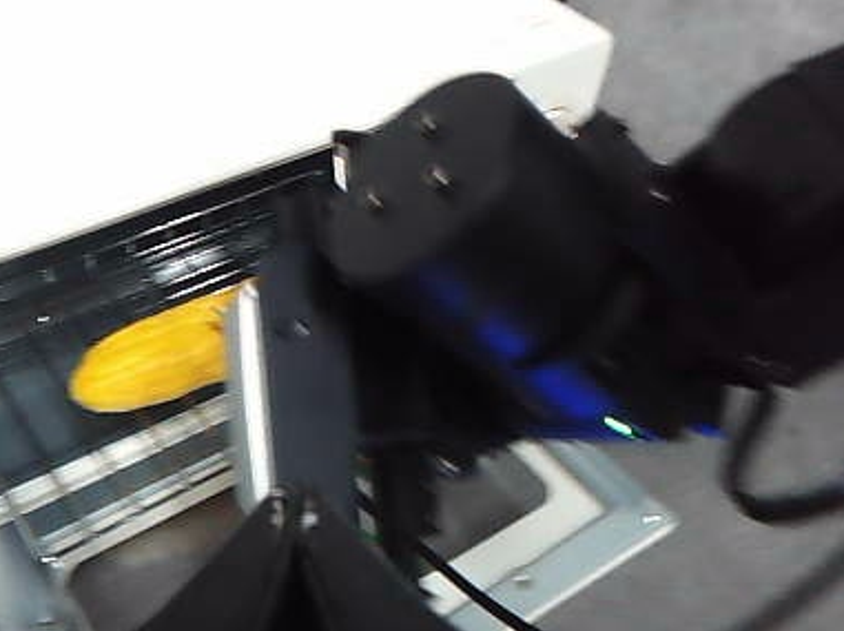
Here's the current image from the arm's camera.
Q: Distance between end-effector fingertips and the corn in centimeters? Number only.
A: 31.9
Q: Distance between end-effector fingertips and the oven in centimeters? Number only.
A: 35.0
